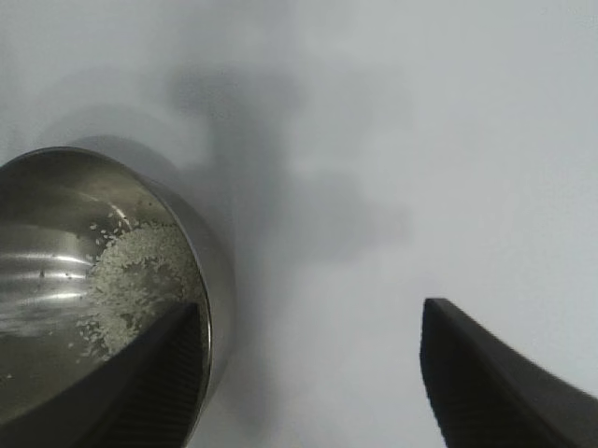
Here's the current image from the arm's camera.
Roughly how far is the spot at pixel (x=39, y=162) from the spot at pixel (x=389, y=139) in the actual scene? 20.3 centimetres
Can you tell if the spot at pixel (x=267, y=253) is more than 77 centimetres away from the camera? no
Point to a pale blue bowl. I can't spot any pale blue bowl.
Looking at this photo, what's the depth of the bowl seen at (x=217, y=281)? 26.3 centimetres
